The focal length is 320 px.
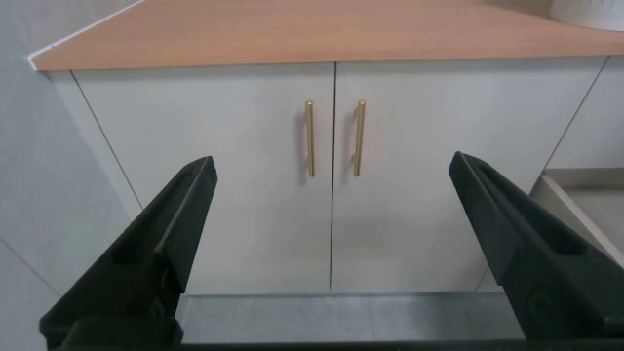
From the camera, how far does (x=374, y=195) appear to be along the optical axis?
657 mm

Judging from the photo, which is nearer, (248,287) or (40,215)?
(40,215)

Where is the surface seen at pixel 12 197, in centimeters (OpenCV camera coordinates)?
(-41.5, 2.3, 43.0)

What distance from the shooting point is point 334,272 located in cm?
84.5

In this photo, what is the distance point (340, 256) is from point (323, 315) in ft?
0.953

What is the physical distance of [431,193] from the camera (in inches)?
25.68

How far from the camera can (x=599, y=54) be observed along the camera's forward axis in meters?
0.466

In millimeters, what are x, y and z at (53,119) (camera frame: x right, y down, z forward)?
(-410, -97, 492)

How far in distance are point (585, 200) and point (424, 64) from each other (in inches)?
20.43

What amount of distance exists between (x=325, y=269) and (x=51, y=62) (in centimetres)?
69.8

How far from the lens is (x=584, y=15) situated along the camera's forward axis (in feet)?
1.629

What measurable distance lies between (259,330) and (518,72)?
0.913 meters

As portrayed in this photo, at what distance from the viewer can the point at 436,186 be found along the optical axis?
640mm

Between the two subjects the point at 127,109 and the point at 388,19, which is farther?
the point at 388,19

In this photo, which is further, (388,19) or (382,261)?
(382,261)

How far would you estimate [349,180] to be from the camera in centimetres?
62.9

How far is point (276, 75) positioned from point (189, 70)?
5.13 inches

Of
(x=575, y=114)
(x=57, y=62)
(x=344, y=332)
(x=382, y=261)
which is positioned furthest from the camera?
(x=344, y=332)

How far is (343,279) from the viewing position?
2.857 ft

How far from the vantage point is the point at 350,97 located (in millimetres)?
505

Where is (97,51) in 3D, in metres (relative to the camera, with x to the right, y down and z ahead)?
(-0.326, -0.198, 0.474)

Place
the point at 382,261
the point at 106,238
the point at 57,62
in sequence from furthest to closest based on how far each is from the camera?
1. the point at 382,261
2. the point at 106,238
3. the point at 57,62

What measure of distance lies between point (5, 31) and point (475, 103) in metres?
0.694
